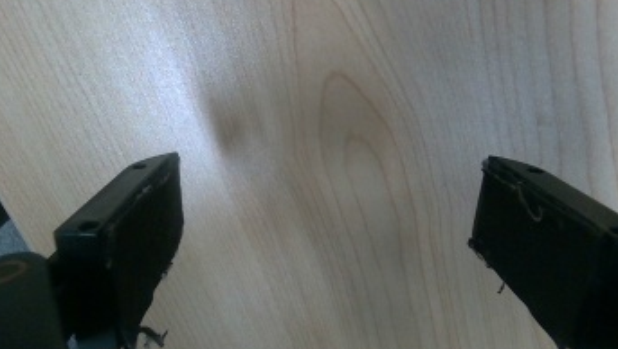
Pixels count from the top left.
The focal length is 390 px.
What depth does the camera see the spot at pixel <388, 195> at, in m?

around 0.135 metres

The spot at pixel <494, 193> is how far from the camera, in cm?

around 9.4 centimetres

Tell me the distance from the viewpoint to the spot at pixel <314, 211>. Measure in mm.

around 136 millimetres

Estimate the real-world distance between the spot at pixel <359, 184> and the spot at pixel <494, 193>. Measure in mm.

around 48 millimetres

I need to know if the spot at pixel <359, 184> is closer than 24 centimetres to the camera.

yes

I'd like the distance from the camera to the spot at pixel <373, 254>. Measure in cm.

around 14.3 centimetres

